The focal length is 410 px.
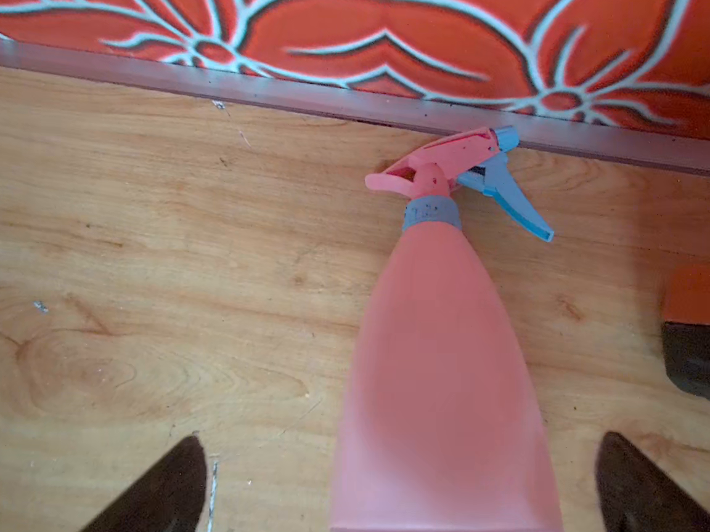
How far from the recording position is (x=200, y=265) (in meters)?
0.244

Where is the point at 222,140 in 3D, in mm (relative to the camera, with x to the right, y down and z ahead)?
(-80, -74, 262)

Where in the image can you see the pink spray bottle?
(439, 372)

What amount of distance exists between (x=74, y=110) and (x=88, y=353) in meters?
0.144

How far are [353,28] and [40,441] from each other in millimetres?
256

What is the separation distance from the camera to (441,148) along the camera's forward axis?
0.754 ft

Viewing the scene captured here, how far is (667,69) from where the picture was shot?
204 mm

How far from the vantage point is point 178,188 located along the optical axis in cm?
25.6

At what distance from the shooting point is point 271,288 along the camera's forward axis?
237mm

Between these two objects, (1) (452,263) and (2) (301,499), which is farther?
(2) (301,499)

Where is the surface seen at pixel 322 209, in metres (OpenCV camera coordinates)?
(-0.018, -0.032, 0.245)

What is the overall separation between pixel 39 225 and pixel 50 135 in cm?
5.5

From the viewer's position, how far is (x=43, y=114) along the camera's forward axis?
0.277m

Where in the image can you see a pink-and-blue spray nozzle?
(465,168)

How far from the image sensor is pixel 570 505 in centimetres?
19.8

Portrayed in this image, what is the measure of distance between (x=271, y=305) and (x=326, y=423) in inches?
2.52

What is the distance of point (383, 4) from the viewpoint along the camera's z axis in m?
0.211

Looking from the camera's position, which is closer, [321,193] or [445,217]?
[445,217]

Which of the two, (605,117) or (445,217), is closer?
(445,217)
